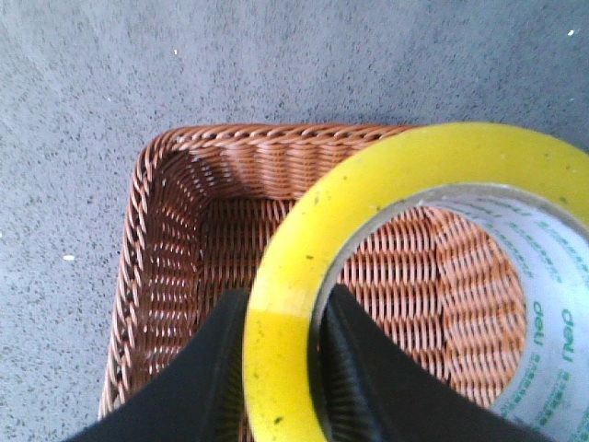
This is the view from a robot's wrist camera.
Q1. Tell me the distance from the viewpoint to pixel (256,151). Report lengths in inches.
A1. Looks like 12.3 inches.

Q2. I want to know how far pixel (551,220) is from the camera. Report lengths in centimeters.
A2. Roughly 10.6 centimeters from the viewpoint.

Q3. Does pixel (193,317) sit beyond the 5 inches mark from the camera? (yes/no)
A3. yes

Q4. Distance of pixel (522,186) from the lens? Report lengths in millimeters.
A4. Close to 101 millimeters.

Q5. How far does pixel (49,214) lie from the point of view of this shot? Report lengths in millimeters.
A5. I'd estimate 352 millimeters.

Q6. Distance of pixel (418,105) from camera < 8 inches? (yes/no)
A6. no

